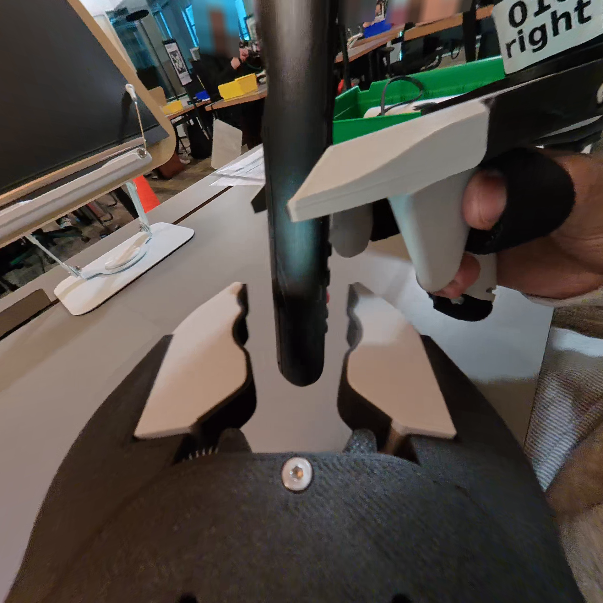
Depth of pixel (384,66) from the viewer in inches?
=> 133.7 inches.
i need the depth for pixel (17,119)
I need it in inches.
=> 11.2 inches.
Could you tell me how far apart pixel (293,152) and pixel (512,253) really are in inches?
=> 5.2 inches.
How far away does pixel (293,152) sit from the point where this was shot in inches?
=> 3.0 inches.
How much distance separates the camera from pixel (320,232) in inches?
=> 3.4 inches.
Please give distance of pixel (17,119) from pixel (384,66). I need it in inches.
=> 177.8 inches.
